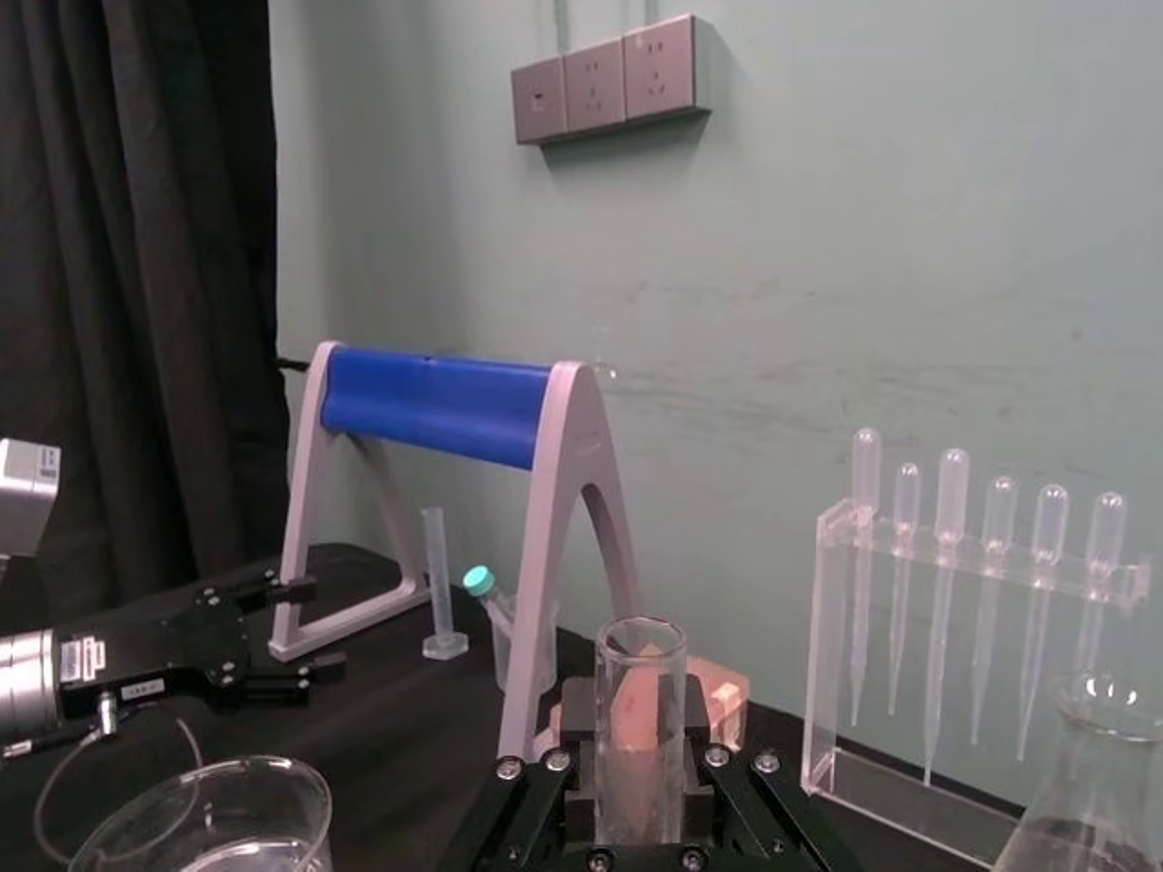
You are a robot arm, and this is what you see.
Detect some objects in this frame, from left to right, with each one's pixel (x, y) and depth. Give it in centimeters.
1. black curtain: [139, 249], 85.9 cm
2. clear glass beaker: [258, 812], 32.0 cm
3. clear plastic pipette: [446, 644], 64.2 cm
4. plastic graduated cylinder: [480, 580], 53.7 cm
5. tube with teal cap: [480, 582], 53.6 cm
6. clear small beaker: [547, 674], 57.4 cm
7. blue and white stand: [549, 424], 45.2 cm
8. wall power socket: [595, 88], 79.0 cm
9. clear glass beaker: [651, 694], 12.2 cm
10. wall power socket: [665, 62], 72.8 cm
11. clear plastic pipette: [865, 444], 39.9 cm
12. clear plastic pipette: [907, 489], 39.7 cm
13. clear plastic pipette: [953, 485], 38.2 cm
14. clear plastic pipette: [1002, 498], 36.8 cm
15. clear plastic pipette: [1053, 500], 35.2 cm
16. clear glass beaker: [1089, 814], 30.6 cm
17. clear plastic pipette: [1103, 549], 34.7 cm

